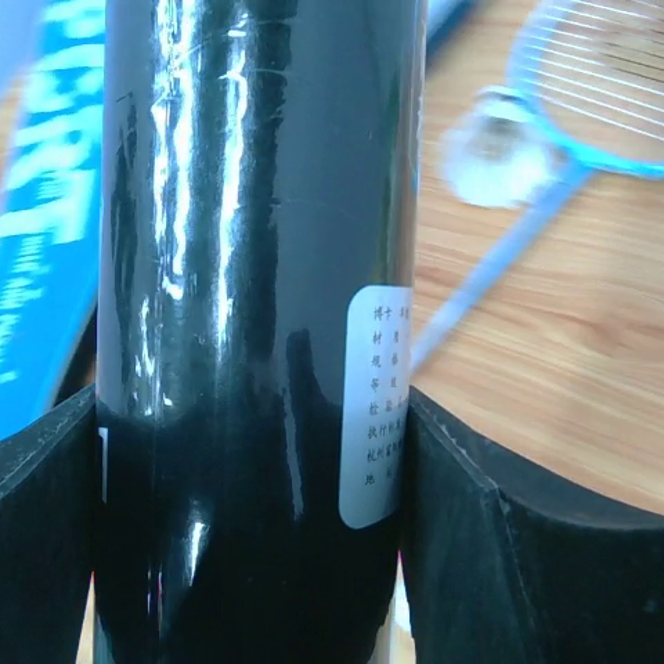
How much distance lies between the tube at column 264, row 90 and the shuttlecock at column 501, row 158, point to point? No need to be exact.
33 centimeters

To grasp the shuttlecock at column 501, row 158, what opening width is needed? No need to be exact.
6 centimeters

